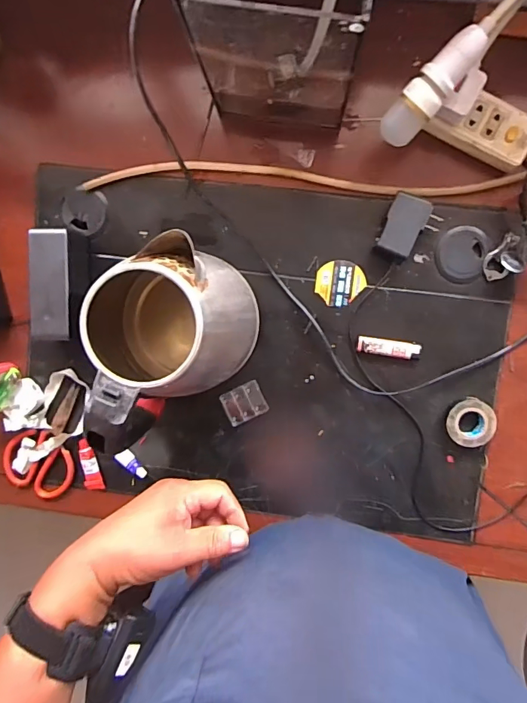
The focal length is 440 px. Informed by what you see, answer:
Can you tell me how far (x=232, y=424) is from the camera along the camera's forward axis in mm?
557

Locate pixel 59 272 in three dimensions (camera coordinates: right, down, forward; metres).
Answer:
(-0.234, -0.090, 0.503)

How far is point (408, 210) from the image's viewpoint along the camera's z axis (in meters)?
0.492

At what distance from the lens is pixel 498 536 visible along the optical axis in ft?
1.765

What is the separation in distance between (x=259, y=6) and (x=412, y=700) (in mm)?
461

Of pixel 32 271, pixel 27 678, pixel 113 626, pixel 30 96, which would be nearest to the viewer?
pixel 27 678

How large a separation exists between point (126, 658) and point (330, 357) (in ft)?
1.185

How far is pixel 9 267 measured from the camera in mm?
556

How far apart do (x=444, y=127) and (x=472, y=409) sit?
31.9 cm

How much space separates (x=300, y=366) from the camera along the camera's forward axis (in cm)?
54.9

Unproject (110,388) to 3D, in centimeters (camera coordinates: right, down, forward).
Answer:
(-12.1, 2.9, 34.6)

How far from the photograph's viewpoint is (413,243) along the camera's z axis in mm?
498

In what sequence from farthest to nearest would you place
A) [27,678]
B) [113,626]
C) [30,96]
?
[30,96] > [113,626] > [27,678]

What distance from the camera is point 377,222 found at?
53.0 cm

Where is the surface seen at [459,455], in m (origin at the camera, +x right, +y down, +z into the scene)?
(0.241, 0.128, 0.539)

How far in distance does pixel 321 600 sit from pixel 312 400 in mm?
269

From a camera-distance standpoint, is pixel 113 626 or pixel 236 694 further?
pixel 113 626

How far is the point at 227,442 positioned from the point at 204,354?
9.08 inches

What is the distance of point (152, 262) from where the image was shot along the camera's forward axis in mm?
349

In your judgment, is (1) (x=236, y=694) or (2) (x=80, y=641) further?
(2) (x=80, y=641)

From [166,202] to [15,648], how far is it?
18.13 inches

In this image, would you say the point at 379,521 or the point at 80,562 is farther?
the point at 379,521

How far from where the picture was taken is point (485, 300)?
517 mm
